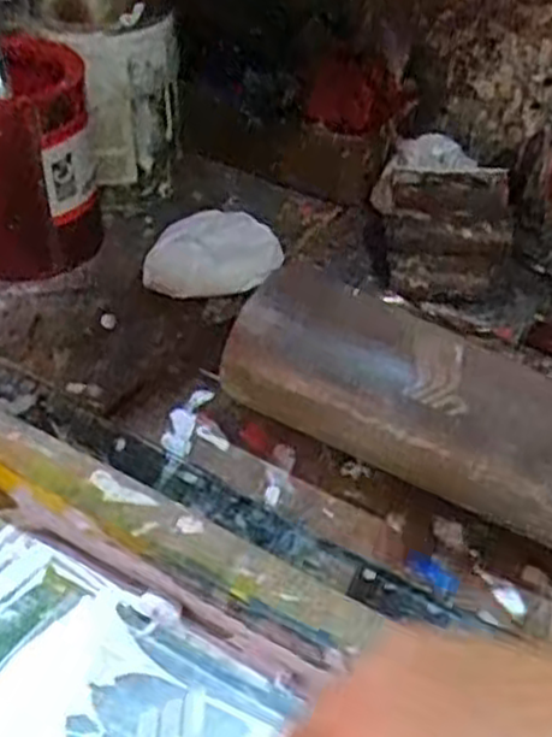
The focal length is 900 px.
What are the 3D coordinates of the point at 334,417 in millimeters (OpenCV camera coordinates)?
(34, 28, 520)

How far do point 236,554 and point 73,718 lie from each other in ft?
0.34

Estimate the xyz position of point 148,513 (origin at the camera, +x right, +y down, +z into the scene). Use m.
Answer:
(-0.064, 0.073, 0.459)

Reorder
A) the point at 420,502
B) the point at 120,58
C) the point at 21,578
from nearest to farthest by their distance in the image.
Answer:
the point at 21,578 < the point at 420,502 < the point at 120,58

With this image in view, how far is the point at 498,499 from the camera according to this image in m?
0.48

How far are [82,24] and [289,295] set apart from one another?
0.846ft

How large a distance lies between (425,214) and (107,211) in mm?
241

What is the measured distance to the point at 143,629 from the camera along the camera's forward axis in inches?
17.81

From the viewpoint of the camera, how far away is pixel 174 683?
0.43 m

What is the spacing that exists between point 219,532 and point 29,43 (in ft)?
1.22

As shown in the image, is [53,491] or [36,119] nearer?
[53,491]

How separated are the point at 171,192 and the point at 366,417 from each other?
0.29m

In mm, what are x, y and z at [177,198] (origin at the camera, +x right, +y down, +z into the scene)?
(-77, -134, 720)

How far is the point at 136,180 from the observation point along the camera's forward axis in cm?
70.2

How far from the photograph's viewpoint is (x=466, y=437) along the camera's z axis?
1.590 feet

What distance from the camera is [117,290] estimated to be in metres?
0.63

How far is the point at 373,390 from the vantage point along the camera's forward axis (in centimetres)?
51.0

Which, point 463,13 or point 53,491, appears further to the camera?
point 463,13

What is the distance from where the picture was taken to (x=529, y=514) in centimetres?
46.9

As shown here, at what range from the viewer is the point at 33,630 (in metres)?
0.45

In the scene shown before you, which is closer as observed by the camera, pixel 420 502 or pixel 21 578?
pixel 21 578

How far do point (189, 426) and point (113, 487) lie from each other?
98 mm

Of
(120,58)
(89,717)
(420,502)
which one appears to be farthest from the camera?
(120,58)
